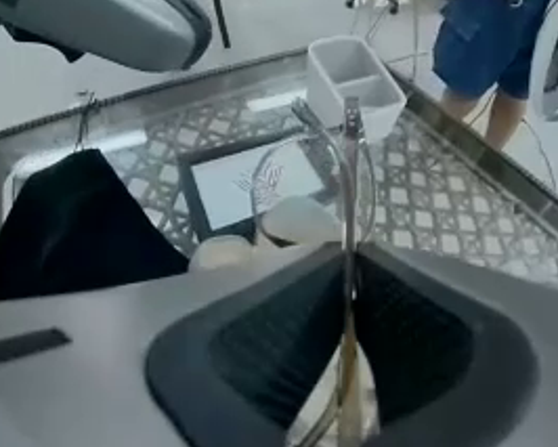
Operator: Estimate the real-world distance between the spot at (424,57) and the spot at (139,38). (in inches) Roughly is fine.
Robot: 81 in.
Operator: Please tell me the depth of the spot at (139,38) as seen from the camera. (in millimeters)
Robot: 90 mm.
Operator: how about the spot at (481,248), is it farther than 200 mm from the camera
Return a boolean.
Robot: True
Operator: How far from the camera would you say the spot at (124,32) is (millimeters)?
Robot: 86 mm.
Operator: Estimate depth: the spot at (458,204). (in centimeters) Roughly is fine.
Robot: 36 cm.
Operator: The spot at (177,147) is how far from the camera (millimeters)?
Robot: 385 mm.
